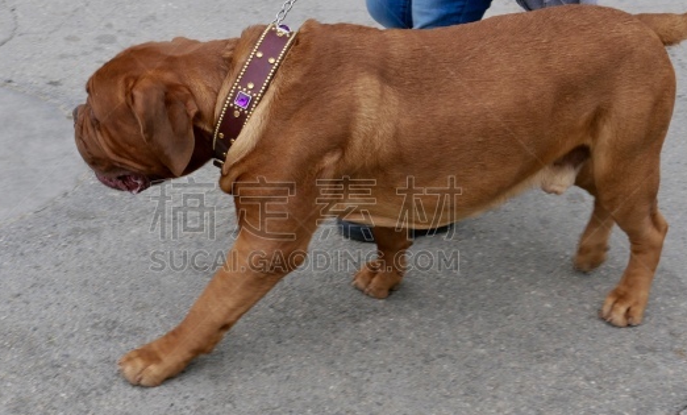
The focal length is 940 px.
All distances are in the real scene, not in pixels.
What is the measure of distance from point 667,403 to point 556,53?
3.79 ft

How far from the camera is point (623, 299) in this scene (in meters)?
3.41

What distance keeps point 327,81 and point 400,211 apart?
537 millimetres

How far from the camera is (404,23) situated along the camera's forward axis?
382 cm

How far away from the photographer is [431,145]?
2.90 meters

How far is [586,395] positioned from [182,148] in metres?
1.50

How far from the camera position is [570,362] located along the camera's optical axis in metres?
3.18

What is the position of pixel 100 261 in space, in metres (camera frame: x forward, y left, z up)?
(3.52, 0.92, -0.20)

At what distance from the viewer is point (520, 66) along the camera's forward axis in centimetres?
293

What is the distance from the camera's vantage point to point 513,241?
153 inches

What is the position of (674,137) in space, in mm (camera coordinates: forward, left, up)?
(4726, -1634, 344)

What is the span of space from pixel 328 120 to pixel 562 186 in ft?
3.18

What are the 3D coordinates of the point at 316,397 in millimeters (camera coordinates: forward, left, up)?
(2948, 85, -597)

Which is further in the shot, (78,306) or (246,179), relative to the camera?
(78,306)

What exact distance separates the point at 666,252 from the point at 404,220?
1326 millimetres

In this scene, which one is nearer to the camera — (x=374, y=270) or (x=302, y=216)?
(x=302, y=216)

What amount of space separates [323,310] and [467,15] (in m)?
1.24

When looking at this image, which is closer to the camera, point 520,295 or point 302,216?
point 302,216

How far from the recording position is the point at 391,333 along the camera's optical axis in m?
3.29

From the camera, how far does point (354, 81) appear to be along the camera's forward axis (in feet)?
9.15

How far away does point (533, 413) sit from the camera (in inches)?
116
